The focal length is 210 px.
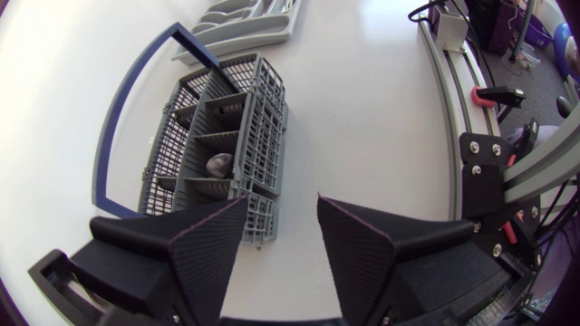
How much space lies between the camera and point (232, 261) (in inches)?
3.30

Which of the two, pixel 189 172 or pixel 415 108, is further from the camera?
pixel 415 108

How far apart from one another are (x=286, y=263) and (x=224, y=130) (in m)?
0.197

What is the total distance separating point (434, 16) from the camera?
22.0cm

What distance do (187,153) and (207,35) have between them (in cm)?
44.2

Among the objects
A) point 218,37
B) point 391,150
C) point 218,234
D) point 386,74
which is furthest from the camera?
point 218,37

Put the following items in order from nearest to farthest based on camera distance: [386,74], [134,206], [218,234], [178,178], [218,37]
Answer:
[218,234] → [178,178] → [386,74] → [134,206] → [218,37]

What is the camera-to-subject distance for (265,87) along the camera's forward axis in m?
0.243

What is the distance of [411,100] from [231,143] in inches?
10.36

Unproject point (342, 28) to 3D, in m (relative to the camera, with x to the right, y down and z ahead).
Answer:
(0.129, -0.255, 0.373)

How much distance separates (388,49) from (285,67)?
203 mm

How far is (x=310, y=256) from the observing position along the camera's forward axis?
9.05 inches

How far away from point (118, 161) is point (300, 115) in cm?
58.5

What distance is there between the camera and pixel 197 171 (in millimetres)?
221

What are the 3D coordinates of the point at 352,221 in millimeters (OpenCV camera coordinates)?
(25, 25, 65)

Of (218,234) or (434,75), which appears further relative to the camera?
(434,75)

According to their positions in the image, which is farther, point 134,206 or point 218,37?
point 218,37

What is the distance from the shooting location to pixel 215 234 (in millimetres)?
66

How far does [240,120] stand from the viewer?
0.263 m

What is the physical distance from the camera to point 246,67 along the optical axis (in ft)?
0.862

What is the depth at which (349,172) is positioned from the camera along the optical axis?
257 millimetres

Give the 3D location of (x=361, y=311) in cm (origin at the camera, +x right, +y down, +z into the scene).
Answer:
(2.8, 5.8, 5.2)

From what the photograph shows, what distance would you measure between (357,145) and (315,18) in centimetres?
34.1
